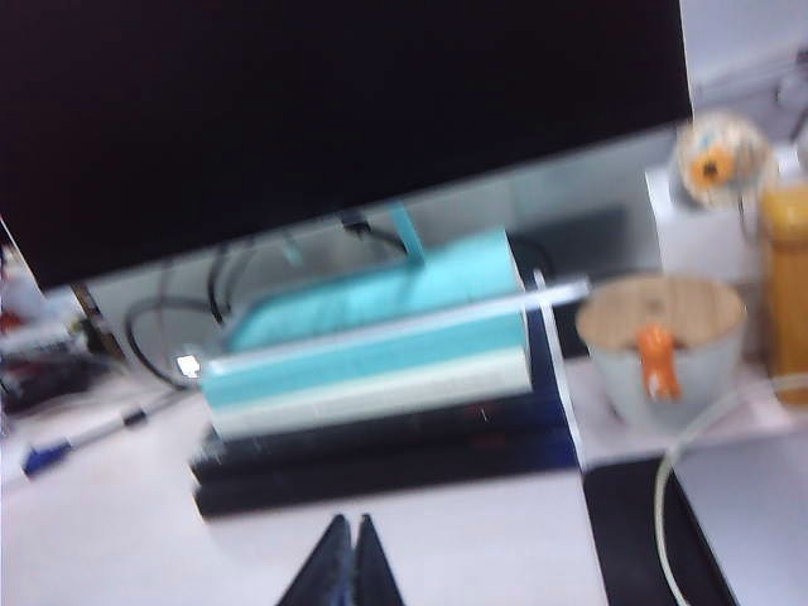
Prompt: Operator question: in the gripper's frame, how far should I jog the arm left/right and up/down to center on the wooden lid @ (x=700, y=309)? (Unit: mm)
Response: Aligning the claw with the wooden lid @ (x=700, y=309) in the tool frame takes 192 mm right and 120 mm down.

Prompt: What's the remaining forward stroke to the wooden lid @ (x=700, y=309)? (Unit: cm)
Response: About 26.0 cm, forward only.

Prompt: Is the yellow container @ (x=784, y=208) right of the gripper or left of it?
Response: Right, I think.

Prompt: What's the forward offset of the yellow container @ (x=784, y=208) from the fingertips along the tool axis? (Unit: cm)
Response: That'd be 27.6 cm.

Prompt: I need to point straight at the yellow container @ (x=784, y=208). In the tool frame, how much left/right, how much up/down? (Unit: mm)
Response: The sideways and vertical offset from the gripper's axis to the yellow container @ (x=784, y=208) is 233 mm right and 56 mm down.

